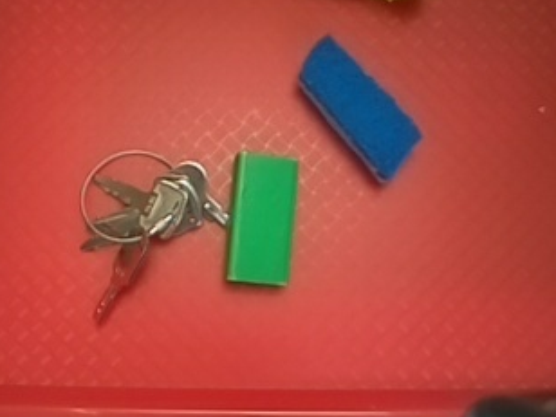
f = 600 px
Operator: Which direction on screen, down or up, brings the tray at 450,322 to the green block at 264,215?
[A] up
[B] down
Robot: [A] up
Operator: Given the tray at 450,322, is the flat blue sponge down or up from it in the picture?
[A] down
[B] up
Robot: [B] up
Operator: Looking at the gripper camera image, is the green block at 264,215 wider than 8cm?
[A] Yes
[B] No
Robot: [B] No
Operator: Check this for me: is the flat blue sponge narrower than 8cm?
[A] No
[B] Yes
Robot: [B] Yes
Operator: which direction does the tray at 450,322 have to move sideways to be centered in the pic?
[A] right
[B] left
Robot: [B] left
